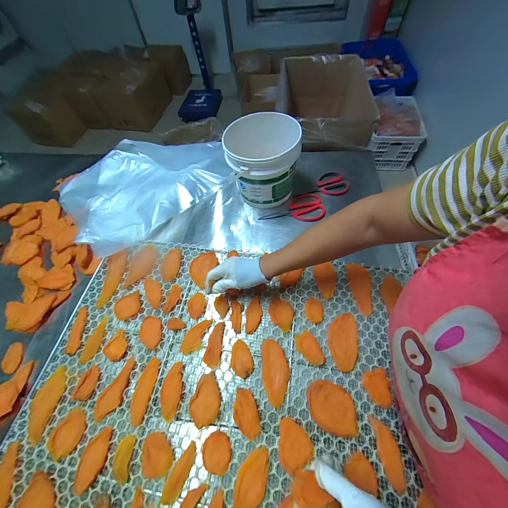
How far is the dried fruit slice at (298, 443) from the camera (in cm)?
38.7
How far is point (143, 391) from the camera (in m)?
0.439
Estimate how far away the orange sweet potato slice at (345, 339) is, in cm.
46.5
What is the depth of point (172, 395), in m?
0.430
